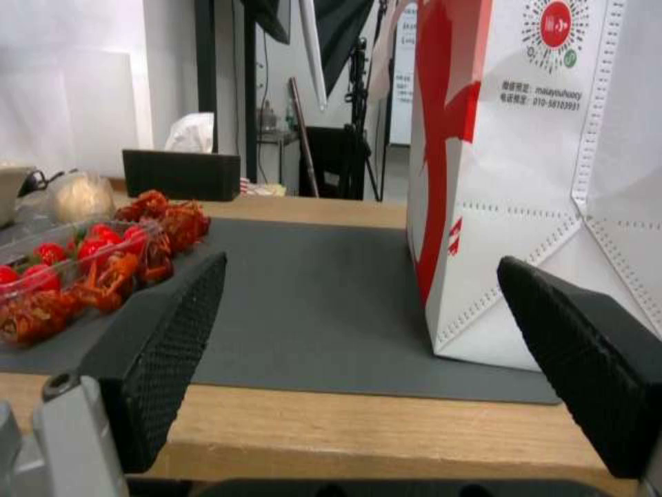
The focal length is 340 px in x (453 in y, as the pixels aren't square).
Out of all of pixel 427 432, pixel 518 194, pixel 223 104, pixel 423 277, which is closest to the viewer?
pixel 427 432

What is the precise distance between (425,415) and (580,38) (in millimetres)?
203

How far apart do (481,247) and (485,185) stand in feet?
0.11

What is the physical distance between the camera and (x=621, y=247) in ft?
0.74

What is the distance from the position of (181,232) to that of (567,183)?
16.58 inches

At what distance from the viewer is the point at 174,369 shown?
0.287 feet

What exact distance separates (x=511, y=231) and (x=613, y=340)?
0.17m

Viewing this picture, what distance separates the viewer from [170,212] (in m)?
0.51

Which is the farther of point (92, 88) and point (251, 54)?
point (251, 54)

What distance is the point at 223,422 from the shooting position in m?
0.21

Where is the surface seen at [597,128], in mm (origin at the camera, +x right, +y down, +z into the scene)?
(173, -61, 218)

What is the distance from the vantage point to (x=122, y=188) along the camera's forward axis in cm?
80.4

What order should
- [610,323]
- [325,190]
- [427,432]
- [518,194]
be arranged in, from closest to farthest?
[610,323] < [427,432] < [518,194] < [325,190]

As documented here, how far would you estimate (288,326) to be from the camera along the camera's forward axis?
301 millimetres

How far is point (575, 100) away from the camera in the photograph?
0.22 metres

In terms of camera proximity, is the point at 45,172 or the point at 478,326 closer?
the point at 478,326

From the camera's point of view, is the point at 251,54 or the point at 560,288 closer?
the point at 560,288

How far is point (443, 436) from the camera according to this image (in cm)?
19.8

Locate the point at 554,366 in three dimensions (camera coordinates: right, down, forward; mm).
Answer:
(63, 25, 95)

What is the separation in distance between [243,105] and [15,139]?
2.297 feet

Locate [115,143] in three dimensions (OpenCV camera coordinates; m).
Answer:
(-0.511, -0.191, 0.788)

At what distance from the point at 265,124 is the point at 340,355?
5.797ft

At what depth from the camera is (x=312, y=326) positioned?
0.997 ft
